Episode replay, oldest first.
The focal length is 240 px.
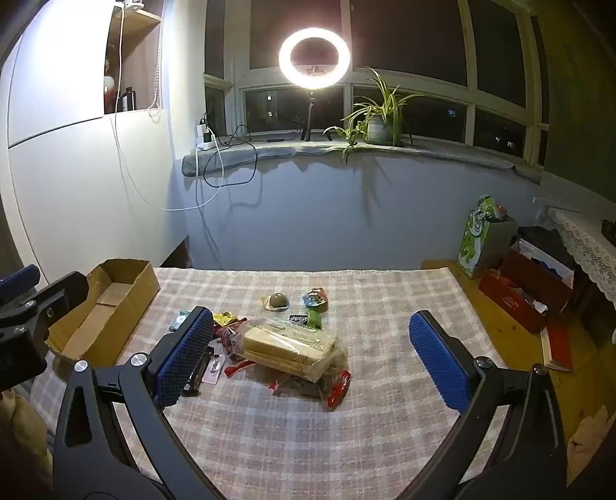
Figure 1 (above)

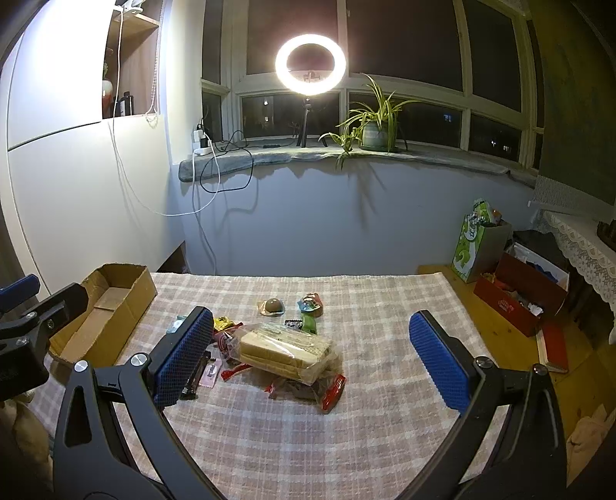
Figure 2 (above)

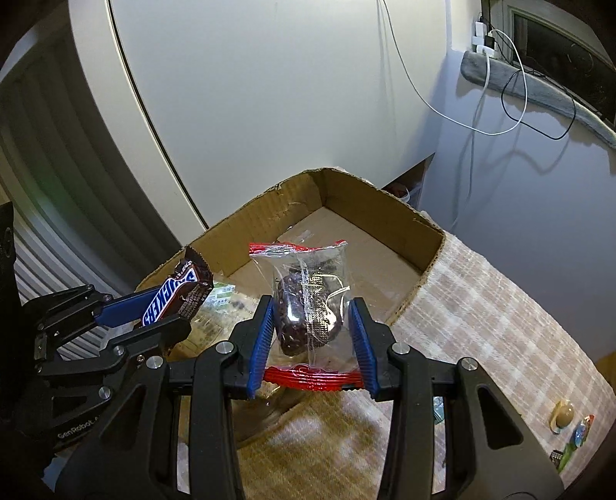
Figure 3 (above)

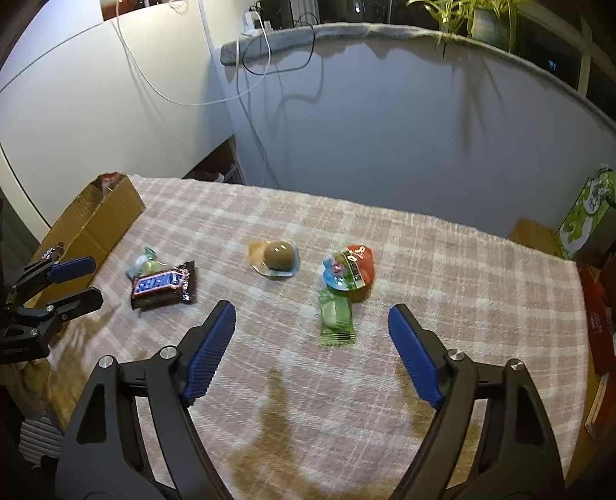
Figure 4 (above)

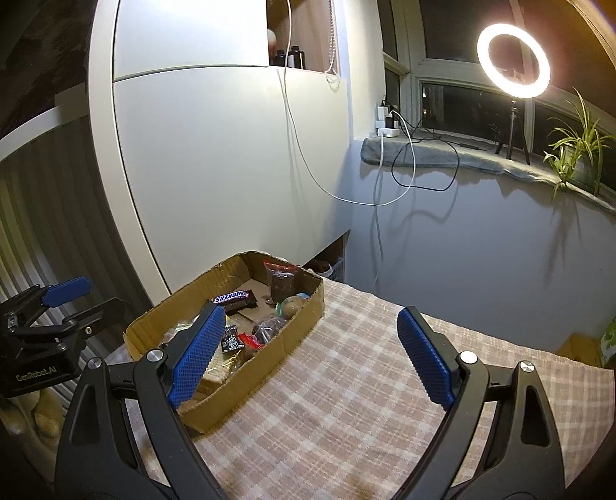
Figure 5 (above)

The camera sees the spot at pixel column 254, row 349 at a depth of 9.9 in.
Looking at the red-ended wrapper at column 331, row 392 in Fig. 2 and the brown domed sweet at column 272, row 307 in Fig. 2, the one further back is the brown domed sweet.
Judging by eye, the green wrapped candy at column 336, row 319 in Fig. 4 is 6.5 in from the camera.
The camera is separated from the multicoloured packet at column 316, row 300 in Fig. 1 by 14.5 in.
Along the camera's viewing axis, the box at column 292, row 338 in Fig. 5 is 10.9 in out.
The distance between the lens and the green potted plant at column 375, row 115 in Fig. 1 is 26.2 in.
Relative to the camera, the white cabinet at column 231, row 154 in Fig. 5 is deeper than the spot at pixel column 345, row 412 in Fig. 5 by 7.3 in.
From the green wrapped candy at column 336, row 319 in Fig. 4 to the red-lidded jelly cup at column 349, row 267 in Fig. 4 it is 1.6 in.
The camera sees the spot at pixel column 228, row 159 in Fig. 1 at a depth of 29.1 in.
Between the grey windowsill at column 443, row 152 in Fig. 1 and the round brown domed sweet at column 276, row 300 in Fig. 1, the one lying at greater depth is the grey windowsill.
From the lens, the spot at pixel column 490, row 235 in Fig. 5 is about 20.7 in away.
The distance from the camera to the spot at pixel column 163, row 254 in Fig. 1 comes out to 28.6 in.
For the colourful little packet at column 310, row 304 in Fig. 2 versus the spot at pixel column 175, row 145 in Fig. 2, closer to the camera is the colourful little packet at column 310, row 304 in Fig. 2.
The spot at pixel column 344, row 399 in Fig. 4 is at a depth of 5.2 in.
